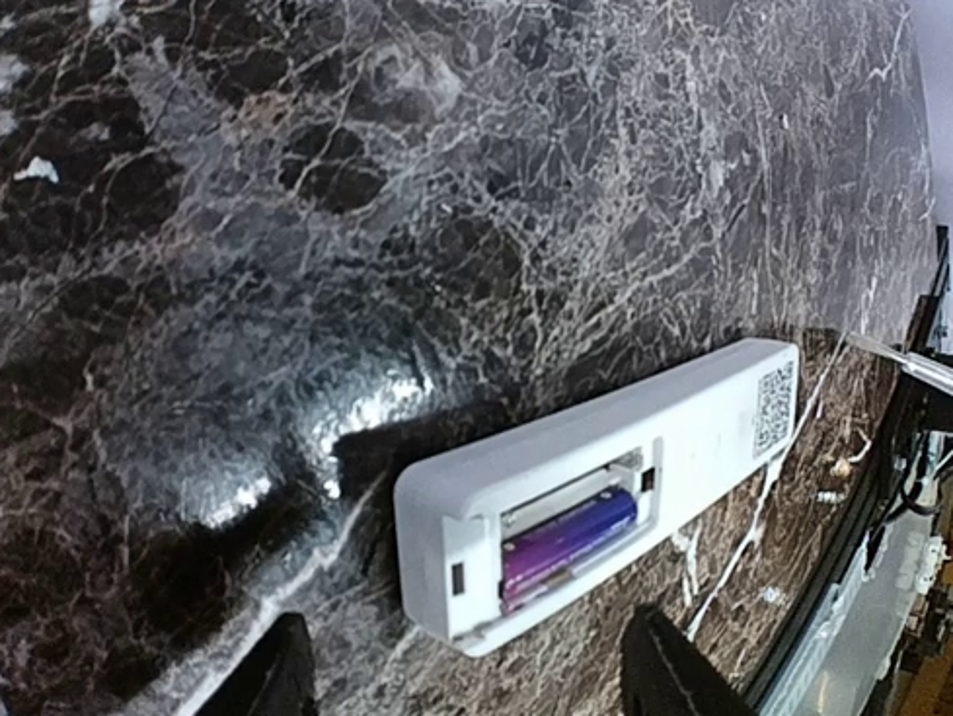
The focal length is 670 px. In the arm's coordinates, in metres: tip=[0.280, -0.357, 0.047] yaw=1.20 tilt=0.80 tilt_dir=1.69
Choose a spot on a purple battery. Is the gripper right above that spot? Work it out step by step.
Purple battery: pixel (571, 533)
Where the gripper would land: (354, 570)
Error right in the image ≈ 0.039 m
Error up in the image ≈ 0.002 m
Image right, in the arm's axes = (cos(yaw), sin(yaw)) = (cos(1.20), sin(1.20)) = (0.362, 0.932)
Image up, in the arm's axes = (-sin(yaw), cos(yaw)) = (-0.932, 0.362)
Move = error right × image right + error up × image up = 0.039 × (0.362, 0.932) + 0.002 × (-0.932, 0.362) = (0.012, 0.037) m
Goal = tip + move = (0.280, -0.357) + (0.012, 0.037) = (0.292, -0.320) m
Distance to move = √(0.012² + 0.037²) = 0.039 m
Lined up (within 0.02 m)? 0.039 ≥ 0.02, so no
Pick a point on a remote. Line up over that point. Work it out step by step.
Remote: pixel (628, 473)
Where the gripper would land: (354, 570)
Error right in the image ≈ 0.059 m
Error up in the image ≈ 0.009 m
Image right, in the arm's axes = (cos(yaw), sin(yaw)) = (cos(1.20), sin(1.20)) = (0.362, 0.932)
Image up, in the arm's axes = (-sin(yaw), cos(yaw)) = (-0.932, 0.362)
Move = error right × image right + error up × image up = 0.059 × (0.362, 0.932) + 0.009 × (-0.932, 0.362) = (0.013, 0.058) m
Goal = tip + move = (0.280, -0.357) + (0.013, 0.058) = (0.293, -0.299) m
Distance to move = √(0.013² + 0.058²) = 0.059 m
Lined up before moving (within 0.02 m)? 0.059 ≥ 0.02, so no
